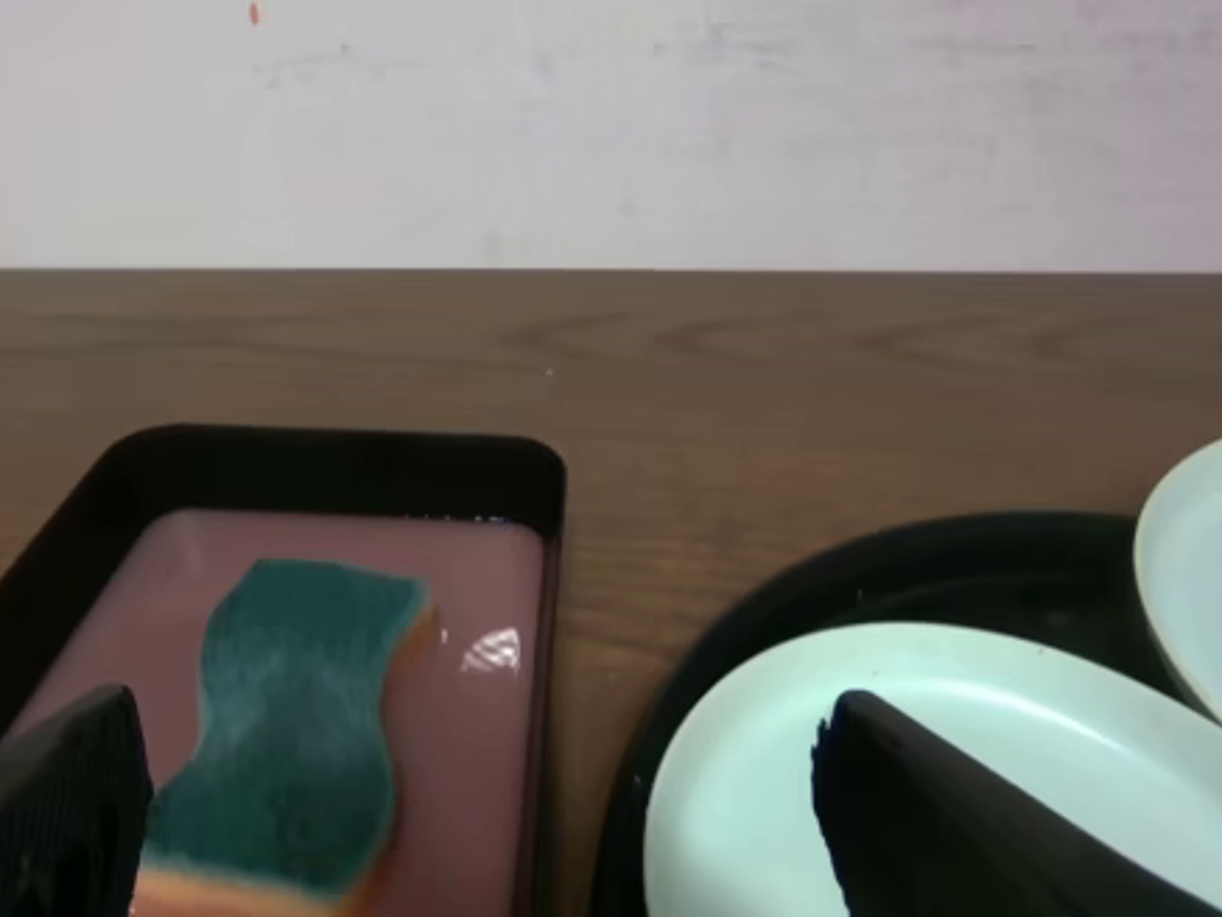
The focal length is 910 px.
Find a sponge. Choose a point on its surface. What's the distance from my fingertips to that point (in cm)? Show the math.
Where the fingertips would meet: pixel (474, 737), depth: about 9.5 cm
Sponge: pixel (272, 809), depth: about 23.7 cm
Ahead = object depth - fingertip depth = 23.7 - 9.5 = 14.2 cm
Right of the fingertips: about -5.4 cm
Down from the fingertips: about 6.9 cm
Total distance = sqrt(ahead^2 + right^2 + down^2) = sqrt(14.2^2 + (-5.4)^2 + 6.9^2) = 16.7 cm
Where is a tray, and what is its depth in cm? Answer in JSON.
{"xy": [1013, 571], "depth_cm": 33.7}
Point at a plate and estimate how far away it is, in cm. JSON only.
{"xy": [1100, 745], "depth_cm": 26.8}
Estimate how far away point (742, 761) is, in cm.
26.9
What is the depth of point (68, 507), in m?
0.336
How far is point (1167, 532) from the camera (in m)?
0.313
